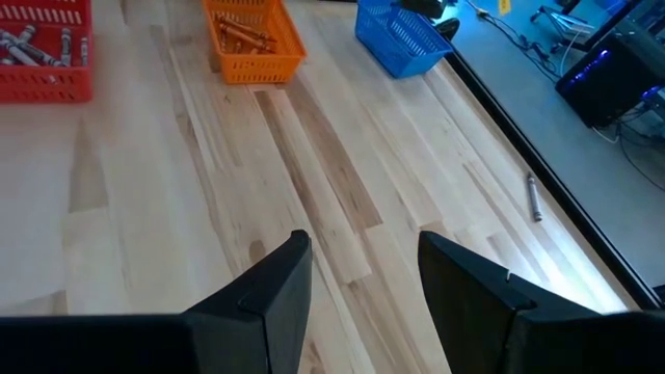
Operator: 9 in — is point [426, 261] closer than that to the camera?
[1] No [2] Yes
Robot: [2] Yes
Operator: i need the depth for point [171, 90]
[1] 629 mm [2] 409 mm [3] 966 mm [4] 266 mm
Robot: [2] 409 mm
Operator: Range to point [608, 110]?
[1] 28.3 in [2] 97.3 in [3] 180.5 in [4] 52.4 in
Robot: [2] 97.3 in
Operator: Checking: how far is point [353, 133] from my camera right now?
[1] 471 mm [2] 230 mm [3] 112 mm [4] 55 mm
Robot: [1] 471 mm
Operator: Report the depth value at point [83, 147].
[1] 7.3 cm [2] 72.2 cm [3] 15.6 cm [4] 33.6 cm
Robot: [4] 33.6 cm
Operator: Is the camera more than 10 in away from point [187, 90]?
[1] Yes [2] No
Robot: [1] Yes
